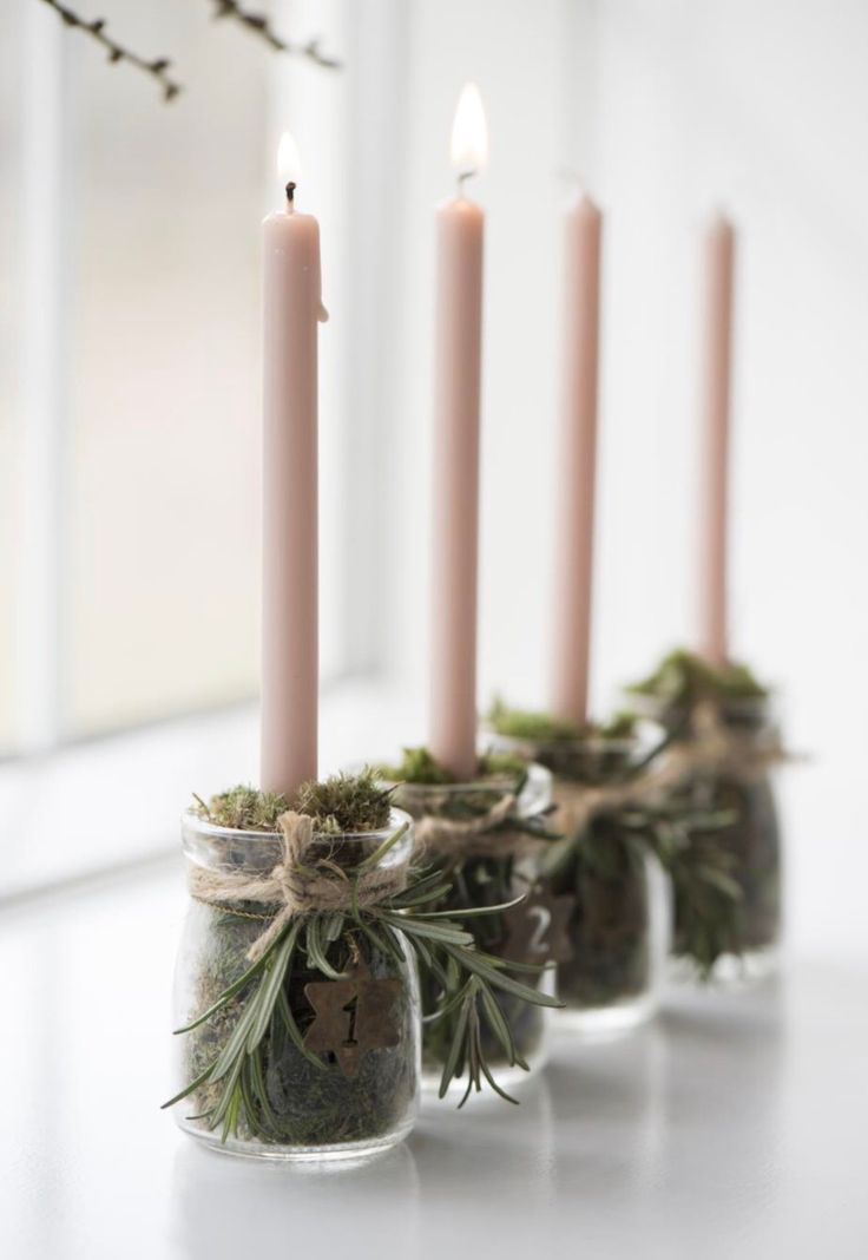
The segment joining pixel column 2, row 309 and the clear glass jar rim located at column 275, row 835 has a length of 427 millimeters.
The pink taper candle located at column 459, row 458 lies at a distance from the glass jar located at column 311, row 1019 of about 173 millimeters.
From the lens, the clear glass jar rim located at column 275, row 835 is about 665 millimeters away.
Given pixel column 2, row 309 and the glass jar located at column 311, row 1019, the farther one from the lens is pixel column 2, row 309.
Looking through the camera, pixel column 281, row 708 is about 689 millimeters away.
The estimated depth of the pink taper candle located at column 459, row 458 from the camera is 741 millimeters.
